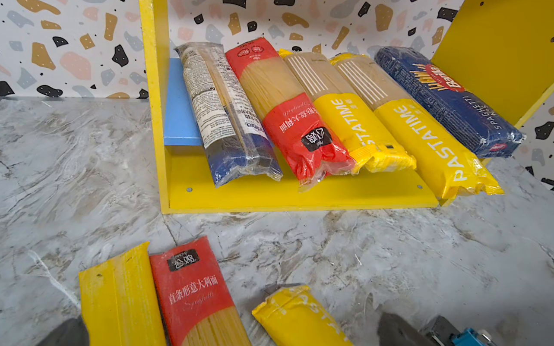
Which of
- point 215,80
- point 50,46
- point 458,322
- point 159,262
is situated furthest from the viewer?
point 50,46

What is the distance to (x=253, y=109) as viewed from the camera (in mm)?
376

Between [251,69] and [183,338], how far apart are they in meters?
0.342

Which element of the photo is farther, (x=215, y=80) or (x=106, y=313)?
(x=215, y=80)

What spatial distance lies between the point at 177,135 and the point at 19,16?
0.433 m

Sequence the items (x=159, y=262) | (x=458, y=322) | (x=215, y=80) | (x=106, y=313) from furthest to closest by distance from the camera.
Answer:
(x=458, y=322), (x=215, y=80), (x=159, y=262), (x=106, y=313)

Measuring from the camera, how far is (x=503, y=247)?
0.548 metres

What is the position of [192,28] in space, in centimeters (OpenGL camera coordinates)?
(-17.9, 28.2, -58.4)

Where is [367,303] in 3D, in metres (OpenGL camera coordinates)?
(0.118, -0.164, -0.416)

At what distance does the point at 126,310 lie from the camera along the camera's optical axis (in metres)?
0.306

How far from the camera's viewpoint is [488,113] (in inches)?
17.26

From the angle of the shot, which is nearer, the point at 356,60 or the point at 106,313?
the point at 106,313

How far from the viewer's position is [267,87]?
1.315 ft

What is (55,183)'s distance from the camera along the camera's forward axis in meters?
0.421

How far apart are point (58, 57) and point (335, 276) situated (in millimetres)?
644

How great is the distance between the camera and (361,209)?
20.93 inches

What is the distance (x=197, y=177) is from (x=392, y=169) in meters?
0.294

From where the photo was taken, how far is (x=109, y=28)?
528 millimetres

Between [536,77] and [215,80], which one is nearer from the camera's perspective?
[215,80]

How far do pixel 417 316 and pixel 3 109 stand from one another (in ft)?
2.585

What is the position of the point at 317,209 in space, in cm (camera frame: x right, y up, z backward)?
(6.4, -5.8, -50.8)

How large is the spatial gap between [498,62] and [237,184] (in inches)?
16.92

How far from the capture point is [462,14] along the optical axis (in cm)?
54.0
